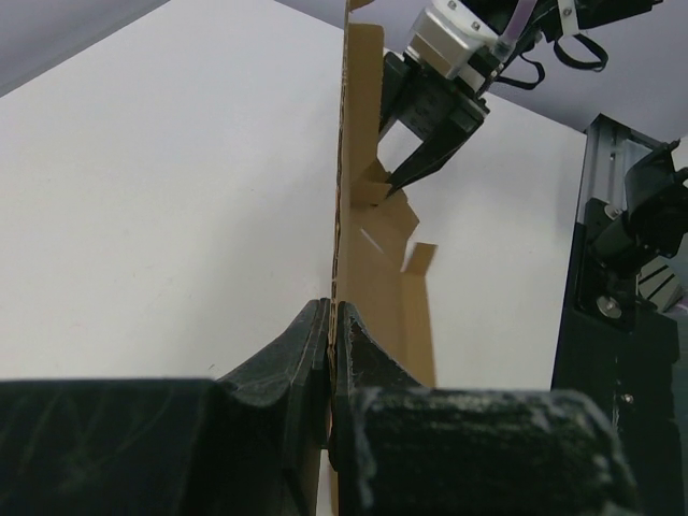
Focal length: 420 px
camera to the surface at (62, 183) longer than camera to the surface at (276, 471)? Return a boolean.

true

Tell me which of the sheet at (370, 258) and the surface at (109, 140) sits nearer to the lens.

the sheet at (370, 258)

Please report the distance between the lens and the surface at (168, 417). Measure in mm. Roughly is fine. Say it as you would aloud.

thirty-three millimetres

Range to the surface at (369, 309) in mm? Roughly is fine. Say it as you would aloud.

three hundred eighty-four millimetres

